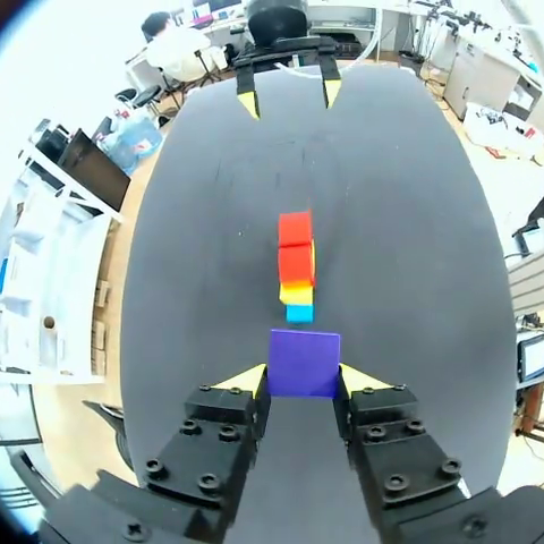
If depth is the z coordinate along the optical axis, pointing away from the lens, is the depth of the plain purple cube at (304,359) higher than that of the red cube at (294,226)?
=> No
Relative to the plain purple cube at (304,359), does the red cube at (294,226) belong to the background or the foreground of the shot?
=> The background
